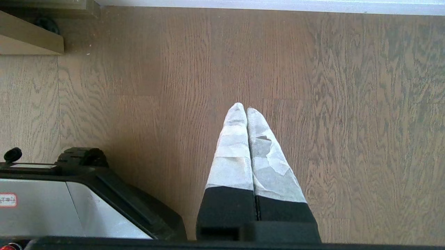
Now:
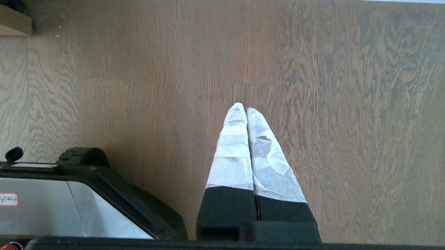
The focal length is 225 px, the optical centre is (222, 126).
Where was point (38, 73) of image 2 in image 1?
[69, 91]
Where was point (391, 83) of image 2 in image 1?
[419, 95]
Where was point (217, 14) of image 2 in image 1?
[246, 30]
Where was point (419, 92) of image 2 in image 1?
out of view
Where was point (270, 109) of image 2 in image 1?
[299, 123]
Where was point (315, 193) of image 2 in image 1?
[344, 205]
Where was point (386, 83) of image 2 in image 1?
[414, 95]
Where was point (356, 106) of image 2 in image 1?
[384, 119]
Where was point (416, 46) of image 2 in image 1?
out of view
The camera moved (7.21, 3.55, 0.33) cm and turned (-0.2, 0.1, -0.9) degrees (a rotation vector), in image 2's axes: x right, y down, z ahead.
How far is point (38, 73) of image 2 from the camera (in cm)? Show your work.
In image 1: (69, 91)
Lens distortion: small
Corrected for the turn = (69, 91) rotated by (0.2, -0.1, 0.9) degrees = (69, 88)
Disparity in x = 69 − 38 = 31 px
Pixels from centre = 69 − 222 = -153 px
Depth = (focal length × move right − pixels from centre × move ahead) ÷ disparity = (225 × 7.21 − (-153) × 0.33) ÷ 31 = (1622.25 − (-50.49)) ÷ 31 = 1672.74 ÷ 31 = 54.0 cm
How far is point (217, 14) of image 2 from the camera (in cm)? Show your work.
In image 1: (246, 30)
Lens distortion: small
Corrected for the turn = (246, 30) rotated by (0.2, -0.1, 0.9) degrees = (247, 29)
Disparity in x = 247 − 217 = 30 px
Pixels from centre = 247 − 222 = 25 px
Depth = (focal length × move right − pixels from centre × move ahead) ÷ disparity = (225 × 7.21 − 25 × 0.33) ÷ 30 = (1622.25 − 8.25) ÷ 30 = 1614 ÷ 30 = 53.8 cm
